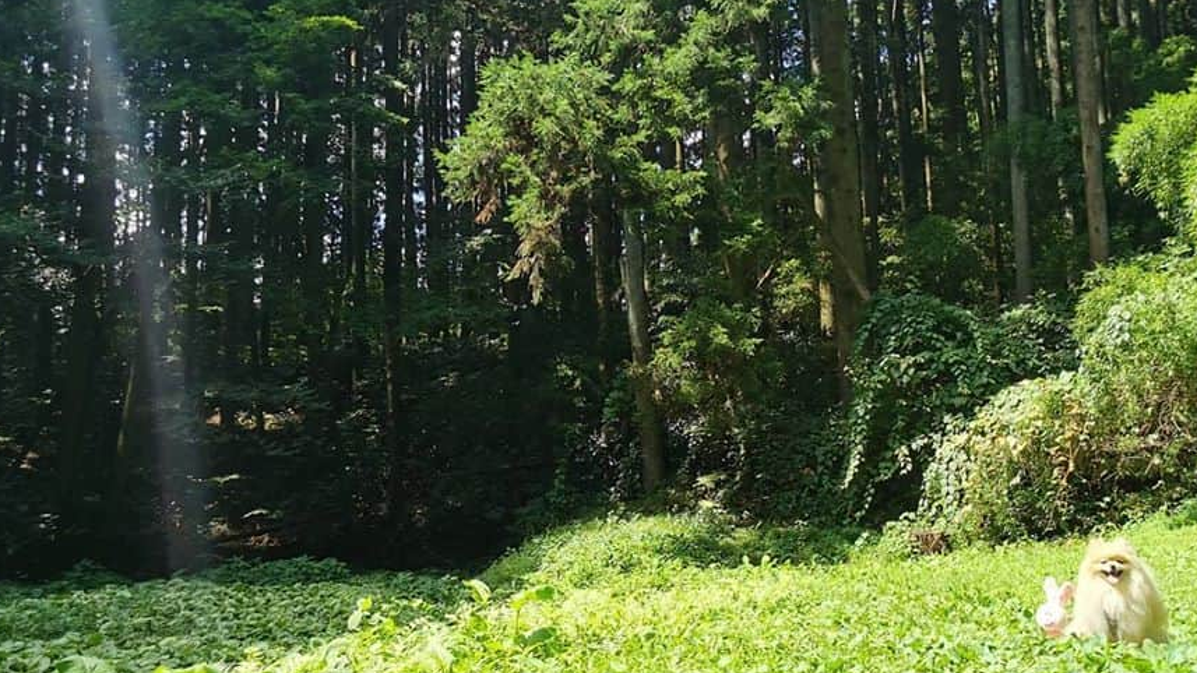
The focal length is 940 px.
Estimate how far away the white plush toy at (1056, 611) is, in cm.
427.3
